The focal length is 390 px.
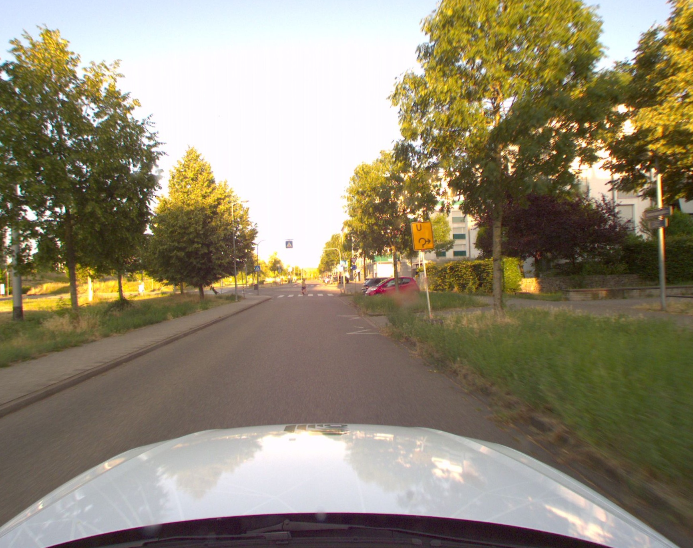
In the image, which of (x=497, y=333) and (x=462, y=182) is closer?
(x=497, y=333)

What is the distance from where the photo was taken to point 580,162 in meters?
8.84

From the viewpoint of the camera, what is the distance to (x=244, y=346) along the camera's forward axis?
8.85 m

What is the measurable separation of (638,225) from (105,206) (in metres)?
35.9

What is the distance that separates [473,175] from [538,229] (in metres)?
16.6

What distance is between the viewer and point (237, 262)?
29497 millimetres

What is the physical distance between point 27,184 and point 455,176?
34.6 ft

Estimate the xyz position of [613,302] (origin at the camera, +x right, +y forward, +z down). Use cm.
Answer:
(936, 1474, 101)

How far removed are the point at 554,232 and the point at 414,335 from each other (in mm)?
16216

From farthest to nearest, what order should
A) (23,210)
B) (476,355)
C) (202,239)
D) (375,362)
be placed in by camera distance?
(202,239)
(23,210)
(375,362)
(476,355)

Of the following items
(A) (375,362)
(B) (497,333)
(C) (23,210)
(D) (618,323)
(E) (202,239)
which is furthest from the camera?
(E) (202,239)

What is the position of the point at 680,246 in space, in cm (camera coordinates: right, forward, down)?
(1809, 2309, -147)

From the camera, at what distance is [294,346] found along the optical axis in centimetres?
865

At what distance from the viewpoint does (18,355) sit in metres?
7.05

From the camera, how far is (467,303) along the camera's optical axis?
16.1 metres

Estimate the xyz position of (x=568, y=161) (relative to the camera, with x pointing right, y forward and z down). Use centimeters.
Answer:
(418, 787, -212)

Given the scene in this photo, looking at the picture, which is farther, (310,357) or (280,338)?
(280,338)

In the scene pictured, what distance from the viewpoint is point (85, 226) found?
10.0m

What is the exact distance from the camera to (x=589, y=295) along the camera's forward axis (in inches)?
667

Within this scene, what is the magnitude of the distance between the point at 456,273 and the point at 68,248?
2280 cm

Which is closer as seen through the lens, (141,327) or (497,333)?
(497,333)

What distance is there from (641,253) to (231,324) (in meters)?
23.4

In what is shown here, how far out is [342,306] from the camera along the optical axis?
21.2 meters
